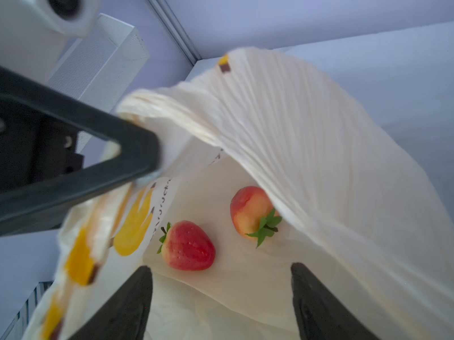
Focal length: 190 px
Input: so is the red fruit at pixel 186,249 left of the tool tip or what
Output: yes
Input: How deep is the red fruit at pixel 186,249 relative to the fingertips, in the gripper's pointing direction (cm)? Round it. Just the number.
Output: 11
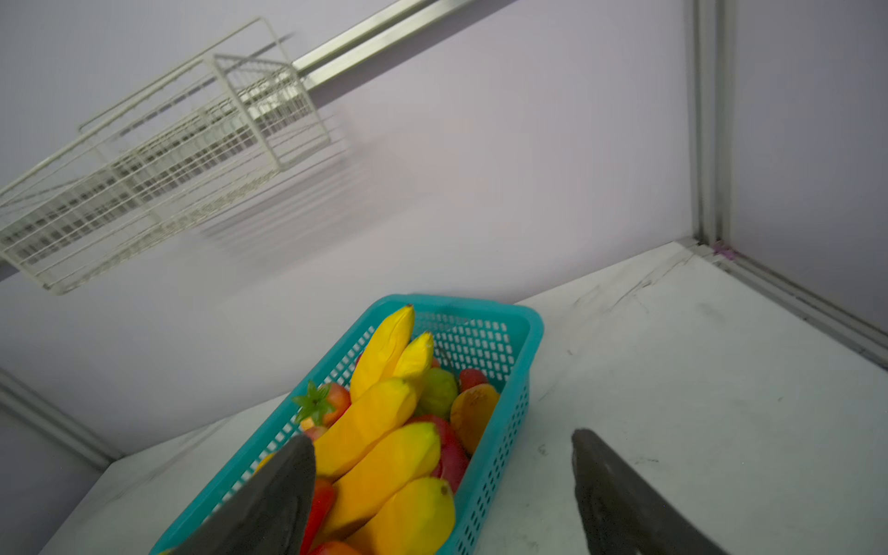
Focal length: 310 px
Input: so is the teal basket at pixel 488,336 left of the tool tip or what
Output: no
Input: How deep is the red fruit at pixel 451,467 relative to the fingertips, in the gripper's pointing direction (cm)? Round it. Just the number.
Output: 10
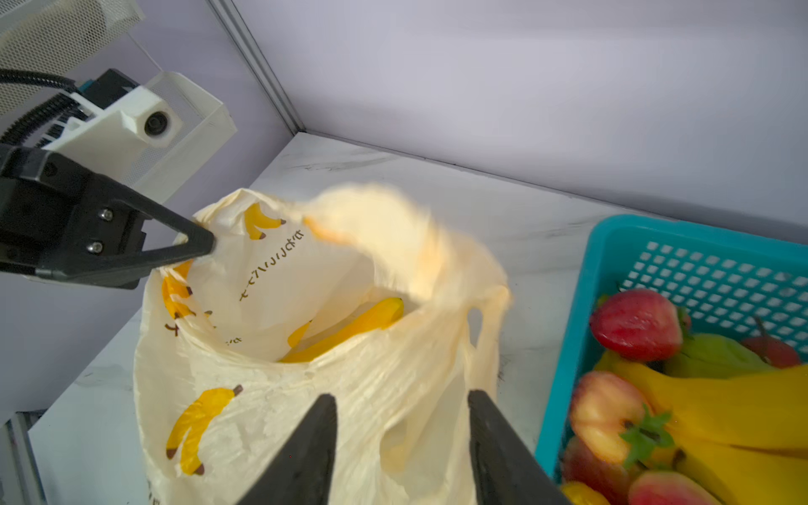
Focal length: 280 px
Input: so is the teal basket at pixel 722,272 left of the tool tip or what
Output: no
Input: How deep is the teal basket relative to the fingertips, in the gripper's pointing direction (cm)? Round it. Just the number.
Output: 15
